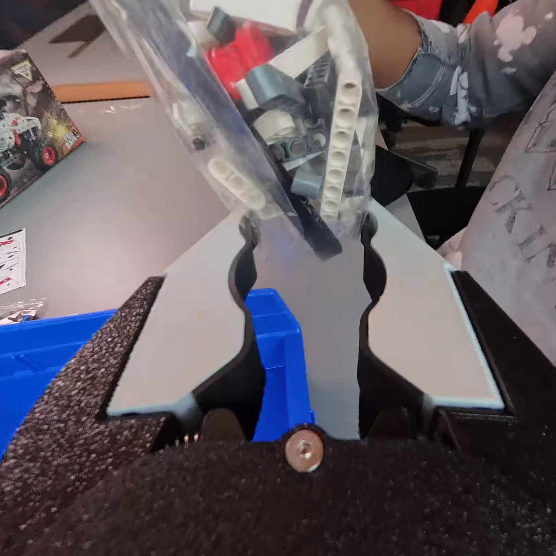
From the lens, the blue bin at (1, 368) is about 276mm away.
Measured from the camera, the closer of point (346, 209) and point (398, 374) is point (398, 374).
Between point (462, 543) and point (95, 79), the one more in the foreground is point (462, 543).
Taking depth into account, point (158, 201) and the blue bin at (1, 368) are 258mm apart.
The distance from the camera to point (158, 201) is 468mm.
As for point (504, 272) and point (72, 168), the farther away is point (72, 168).
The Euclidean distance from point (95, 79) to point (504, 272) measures 786mm.
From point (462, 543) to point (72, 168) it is 634mm.
